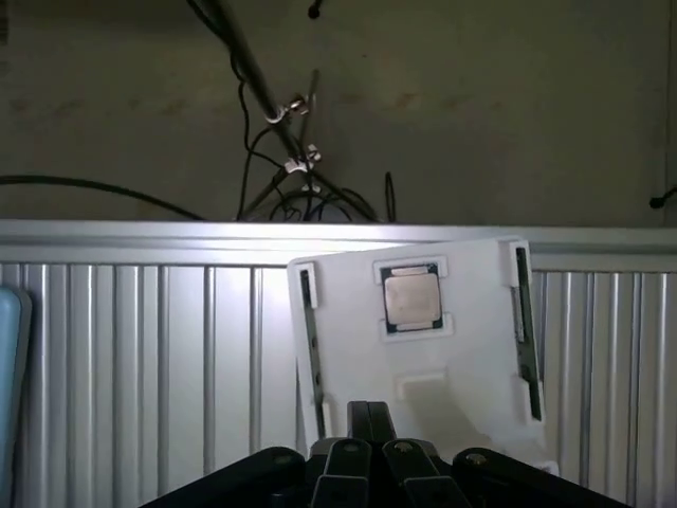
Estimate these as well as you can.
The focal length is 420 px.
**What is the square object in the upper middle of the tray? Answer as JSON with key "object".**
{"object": "processor"}

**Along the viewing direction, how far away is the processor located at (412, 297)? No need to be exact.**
33 centimetres

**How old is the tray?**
The photo can't show how old the tray is.

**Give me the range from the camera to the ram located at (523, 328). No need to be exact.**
33 centimetres

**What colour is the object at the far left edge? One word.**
Blue

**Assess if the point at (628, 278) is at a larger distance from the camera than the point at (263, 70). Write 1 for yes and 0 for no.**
0

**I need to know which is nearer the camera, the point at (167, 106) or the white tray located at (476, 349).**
the white tray located at (476, 349)

